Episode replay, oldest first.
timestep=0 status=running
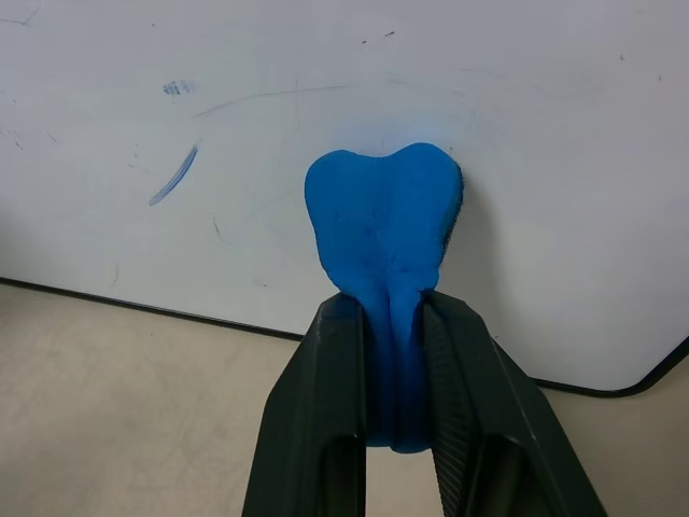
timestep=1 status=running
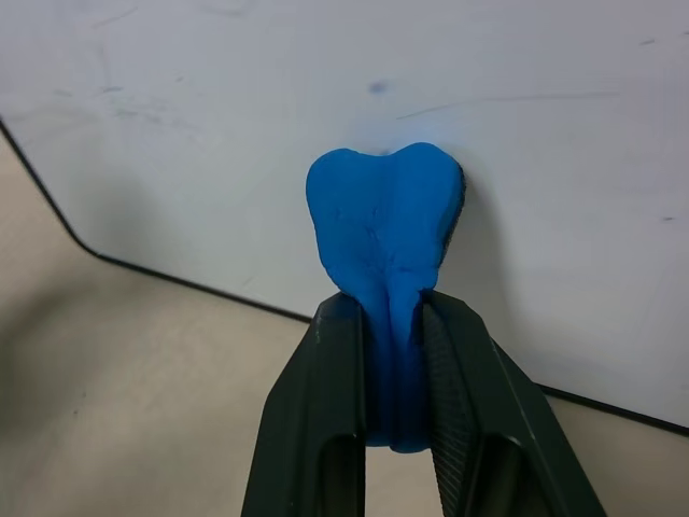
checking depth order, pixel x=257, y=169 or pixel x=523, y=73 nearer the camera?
Pixel x=523, y=73
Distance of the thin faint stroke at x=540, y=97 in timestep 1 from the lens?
About 8.6 cm
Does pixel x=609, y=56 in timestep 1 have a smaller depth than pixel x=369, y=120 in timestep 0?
Yep
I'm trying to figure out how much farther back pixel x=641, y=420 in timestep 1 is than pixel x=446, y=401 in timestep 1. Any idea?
About 6.1 cm
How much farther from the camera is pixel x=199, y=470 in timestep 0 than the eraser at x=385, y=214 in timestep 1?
5.6 cm
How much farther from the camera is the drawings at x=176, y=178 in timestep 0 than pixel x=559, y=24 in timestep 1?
5.1 cm
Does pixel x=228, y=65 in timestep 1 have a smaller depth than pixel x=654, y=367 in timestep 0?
Yep
